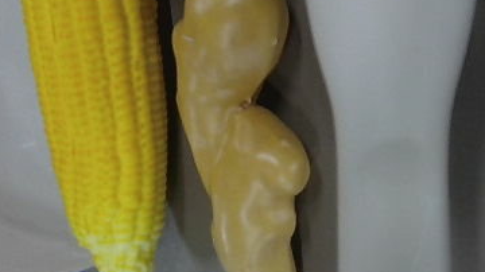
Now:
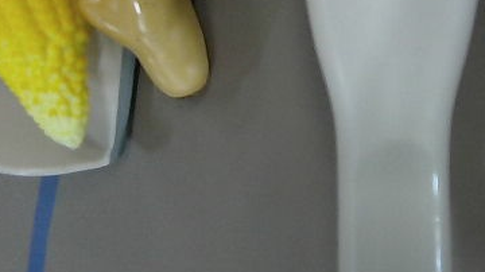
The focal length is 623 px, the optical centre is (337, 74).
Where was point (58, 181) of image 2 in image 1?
out of view
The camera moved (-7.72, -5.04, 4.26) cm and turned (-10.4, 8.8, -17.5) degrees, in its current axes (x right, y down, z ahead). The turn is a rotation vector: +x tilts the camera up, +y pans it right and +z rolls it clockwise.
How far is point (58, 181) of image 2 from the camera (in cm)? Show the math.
In image 1: out of view, so can't triangulate
Estimated depth: about 26.7 cm
